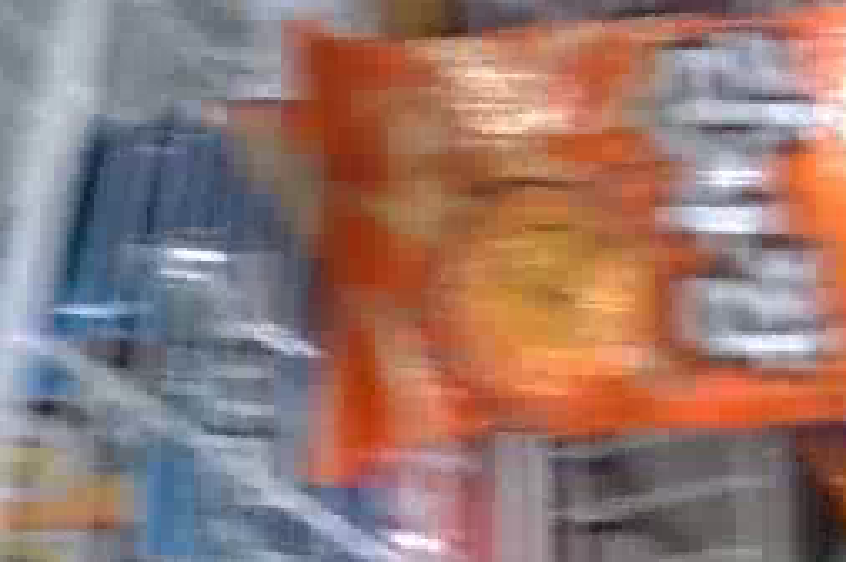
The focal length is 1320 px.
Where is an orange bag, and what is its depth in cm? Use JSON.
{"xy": [633, 222], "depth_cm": 42.8}
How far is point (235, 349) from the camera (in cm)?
47.1
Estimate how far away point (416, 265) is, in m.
0.428
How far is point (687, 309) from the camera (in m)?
0.432
